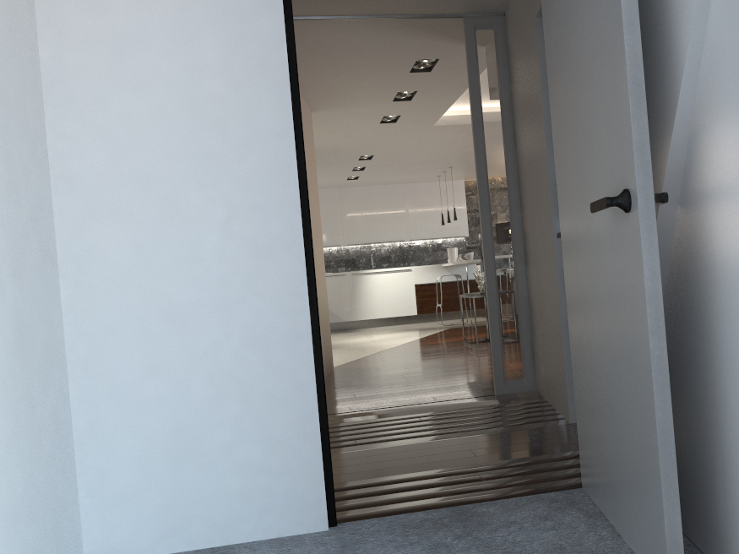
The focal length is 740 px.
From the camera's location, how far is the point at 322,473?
2.50 meters

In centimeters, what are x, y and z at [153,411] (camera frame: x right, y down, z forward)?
(-69, 43, 244)

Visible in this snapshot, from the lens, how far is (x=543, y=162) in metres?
3.88

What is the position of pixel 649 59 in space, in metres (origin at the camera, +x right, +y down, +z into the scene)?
(0.74, -0.58, 1.92)

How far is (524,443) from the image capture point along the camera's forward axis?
3421 millimetres

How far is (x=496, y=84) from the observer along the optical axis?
16.0 feet

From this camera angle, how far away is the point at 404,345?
29.4 ft

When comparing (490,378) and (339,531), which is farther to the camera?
(490,378)

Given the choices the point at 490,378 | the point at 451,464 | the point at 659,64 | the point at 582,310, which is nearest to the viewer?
the point at 659,64

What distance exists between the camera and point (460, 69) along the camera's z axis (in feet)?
20.1

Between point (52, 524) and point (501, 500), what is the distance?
1.43 m

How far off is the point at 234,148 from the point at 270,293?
491mm

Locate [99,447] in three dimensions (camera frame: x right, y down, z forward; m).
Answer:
(-0.85, 0.54, 2.42)

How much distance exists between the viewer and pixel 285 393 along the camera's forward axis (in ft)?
8.16

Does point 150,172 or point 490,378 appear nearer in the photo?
point 150,172

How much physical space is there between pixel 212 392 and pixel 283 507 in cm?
45

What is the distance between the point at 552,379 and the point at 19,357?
2.94m

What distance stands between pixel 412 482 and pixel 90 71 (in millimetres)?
1887

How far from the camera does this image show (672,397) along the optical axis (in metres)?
2.11

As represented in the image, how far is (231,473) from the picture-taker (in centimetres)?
246

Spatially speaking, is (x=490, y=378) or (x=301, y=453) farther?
(x=490, y=378)

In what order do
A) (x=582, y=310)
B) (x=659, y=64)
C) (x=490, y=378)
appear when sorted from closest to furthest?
(x=659, y=64)
(x=582, y=310)
(x=490, y=378)

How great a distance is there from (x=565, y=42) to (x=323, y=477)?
5.33ft
